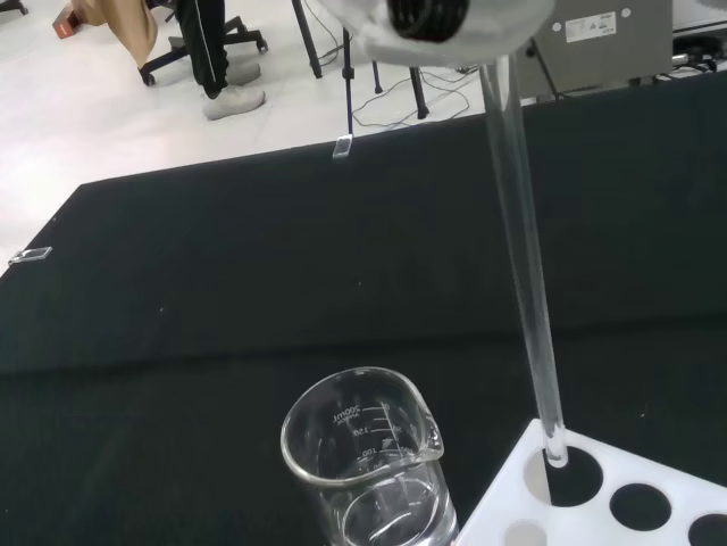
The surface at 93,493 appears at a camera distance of 453mm.
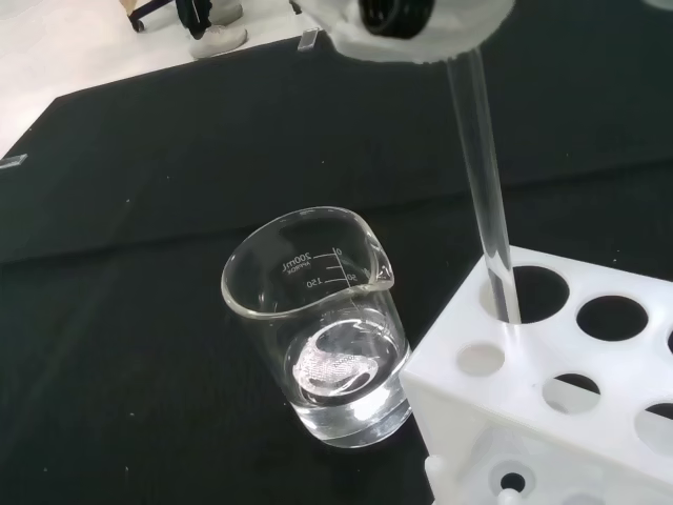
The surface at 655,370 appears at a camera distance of 194mm.
